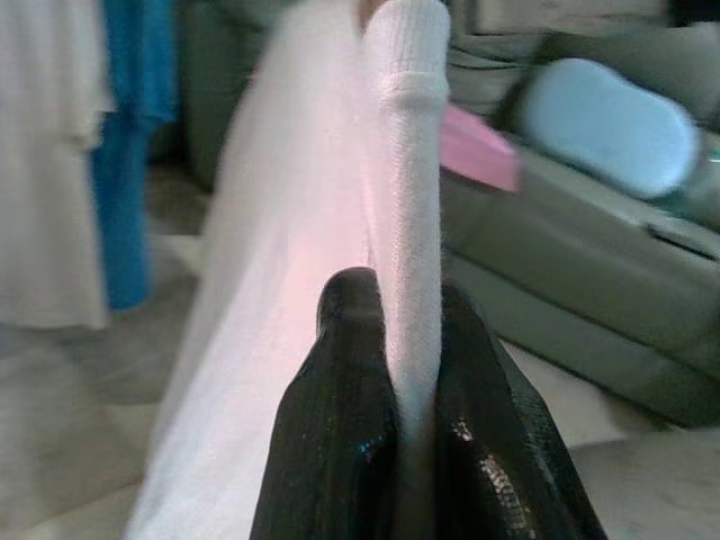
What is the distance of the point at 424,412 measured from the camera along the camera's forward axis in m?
0.061

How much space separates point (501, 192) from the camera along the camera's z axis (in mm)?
986

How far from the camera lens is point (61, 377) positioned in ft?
2.629

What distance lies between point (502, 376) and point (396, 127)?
0.037 m

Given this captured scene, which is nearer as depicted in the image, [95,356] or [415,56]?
[415,56]

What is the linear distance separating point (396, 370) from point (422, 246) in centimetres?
1.7

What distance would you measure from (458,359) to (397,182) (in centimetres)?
2.6

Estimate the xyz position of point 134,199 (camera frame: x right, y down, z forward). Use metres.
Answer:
(-0.391, -0.118, 0.771)

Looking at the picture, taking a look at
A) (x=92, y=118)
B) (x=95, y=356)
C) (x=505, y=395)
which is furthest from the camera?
(x=95, y=356)

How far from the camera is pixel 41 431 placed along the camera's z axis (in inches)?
29.84

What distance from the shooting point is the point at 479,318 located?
0.231 feet

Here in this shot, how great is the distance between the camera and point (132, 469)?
0.763 metres

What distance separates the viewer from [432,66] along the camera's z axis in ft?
0.210

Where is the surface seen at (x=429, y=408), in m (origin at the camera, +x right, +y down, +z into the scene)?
(0.009, 0.019, 0.061)

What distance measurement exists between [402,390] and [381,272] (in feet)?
0.055

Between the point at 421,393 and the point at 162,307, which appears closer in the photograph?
the point at 421,393

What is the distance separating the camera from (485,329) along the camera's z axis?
0.068m
